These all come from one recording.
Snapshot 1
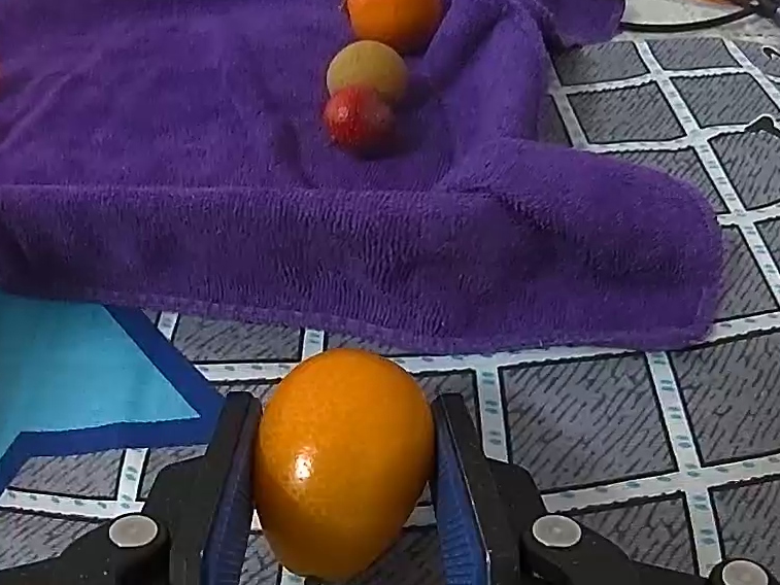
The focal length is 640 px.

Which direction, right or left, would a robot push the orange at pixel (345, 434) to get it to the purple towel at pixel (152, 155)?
left
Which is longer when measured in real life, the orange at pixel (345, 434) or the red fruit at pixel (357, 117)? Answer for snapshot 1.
the orange
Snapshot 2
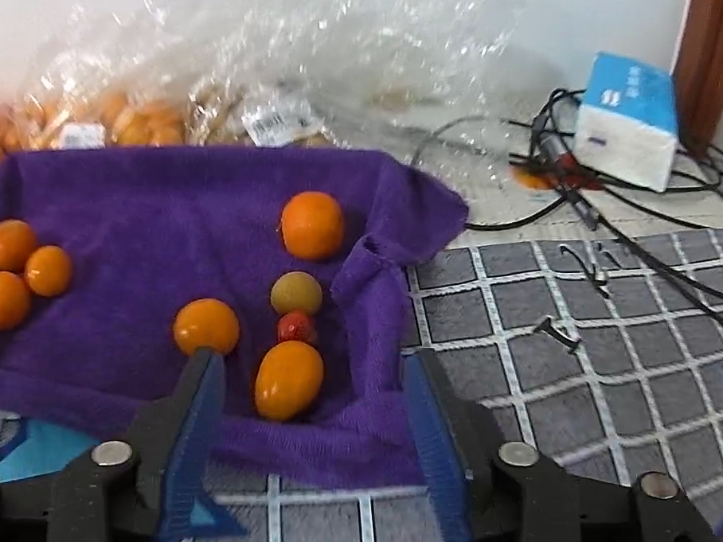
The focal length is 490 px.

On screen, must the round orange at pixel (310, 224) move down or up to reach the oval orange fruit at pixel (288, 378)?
down
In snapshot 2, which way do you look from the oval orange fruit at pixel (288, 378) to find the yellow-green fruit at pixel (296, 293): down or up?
up
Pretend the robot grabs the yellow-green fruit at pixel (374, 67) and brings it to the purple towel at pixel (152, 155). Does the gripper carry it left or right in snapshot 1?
left
